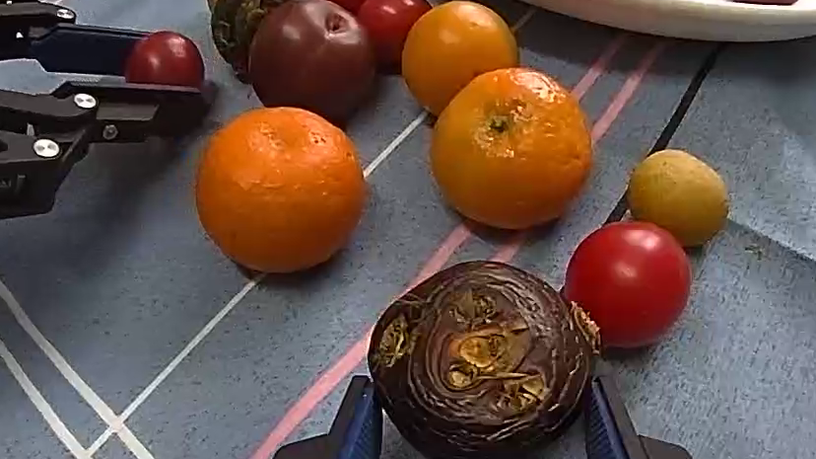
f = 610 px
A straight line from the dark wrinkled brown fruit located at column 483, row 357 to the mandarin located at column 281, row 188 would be 6.6 cm long.
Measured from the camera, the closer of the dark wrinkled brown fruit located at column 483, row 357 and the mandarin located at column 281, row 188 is the dark wrinkled brown fruit.
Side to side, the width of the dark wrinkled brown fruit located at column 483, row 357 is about 4.1 cm.
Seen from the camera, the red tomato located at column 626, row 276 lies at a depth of 13.4 cm.
